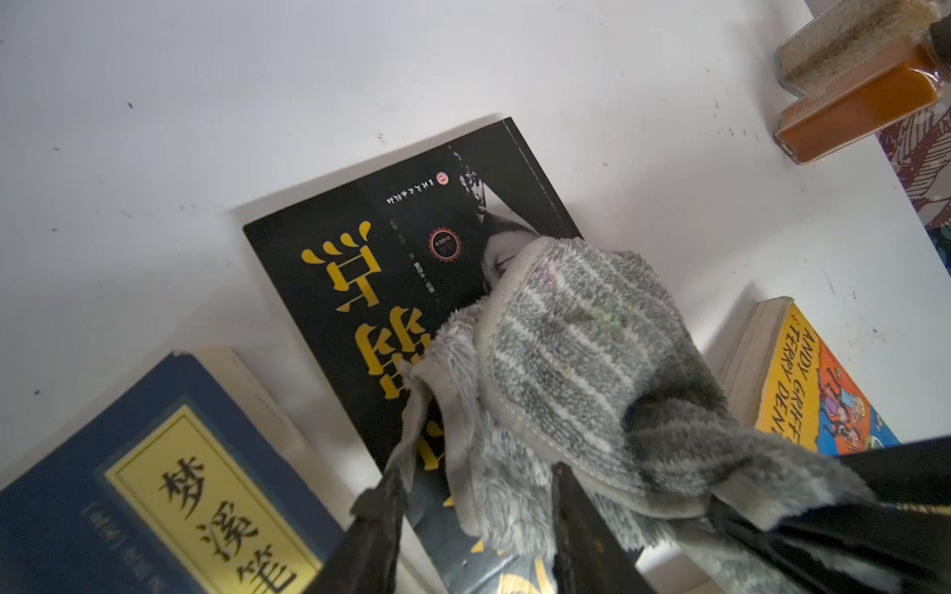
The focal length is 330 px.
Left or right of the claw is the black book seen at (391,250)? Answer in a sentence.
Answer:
With the gripper as reference, the black book seen at (391,250) sits to the left.
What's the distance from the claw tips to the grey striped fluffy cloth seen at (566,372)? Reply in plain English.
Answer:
Straight-line range from the fingertips to the grey striped fluffy cloth seen at (566,372): 5.3 cm.
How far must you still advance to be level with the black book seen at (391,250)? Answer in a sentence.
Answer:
The fingertips would draw level with the black book seen at (391,250) after a forward move of 8.0 cm.
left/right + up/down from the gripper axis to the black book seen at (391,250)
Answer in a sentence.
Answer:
In the gripper frame, pointing the fingers straight at the black book seen at (391,250) calls for a shift of 3.7 cm to the left and 3.6 cm up.
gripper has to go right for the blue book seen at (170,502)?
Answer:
No
